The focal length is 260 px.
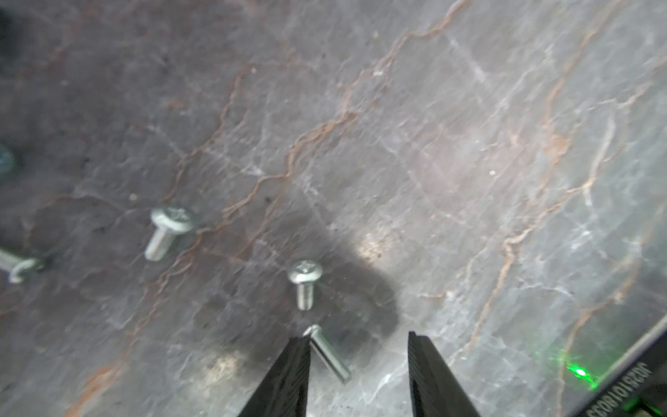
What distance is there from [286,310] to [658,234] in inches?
7.70

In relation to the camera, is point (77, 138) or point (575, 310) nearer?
point (77, 138)

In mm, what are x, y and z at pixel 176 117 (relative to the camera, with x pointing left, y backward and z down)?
(46, -82, -25)

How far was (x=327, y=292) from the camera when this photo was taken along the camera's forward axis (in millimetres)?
100

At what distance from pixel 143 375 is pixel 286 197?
2.86 inches

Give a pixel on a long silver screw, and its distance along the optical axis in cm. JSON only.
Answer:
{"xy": [328, 354], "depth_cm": 10.5}

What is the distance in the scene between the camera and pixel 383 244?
101 mm

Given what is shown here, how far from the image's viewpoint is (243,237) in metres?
0.091

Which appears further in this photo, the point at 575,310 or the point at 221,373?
the point at 575,310

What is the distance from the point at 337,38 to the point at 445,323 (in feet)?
0.370

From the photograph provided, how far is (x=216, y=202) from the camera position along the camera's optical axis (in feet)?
0.289

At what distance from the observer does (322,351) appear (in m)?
0.104

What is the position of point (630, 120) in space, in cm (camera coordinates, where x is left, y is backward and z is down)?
(-14.1, -11.3, -3.9)

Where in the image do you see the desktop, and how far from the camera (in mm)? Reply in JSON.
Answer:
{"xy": [464, 138], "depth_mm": 99}

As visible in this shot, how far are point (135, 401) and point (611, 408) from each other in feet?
0.749

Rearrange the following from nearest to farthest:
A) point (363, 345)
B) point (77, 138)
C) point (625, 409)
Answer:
point (77, 138) → point (363, 345) → point (625, 409)

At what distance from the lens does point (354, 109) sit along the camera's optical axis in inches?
3.56

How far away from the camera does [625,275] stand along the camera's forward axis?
0.422 feet

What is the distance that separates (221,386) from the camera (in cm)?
9.9
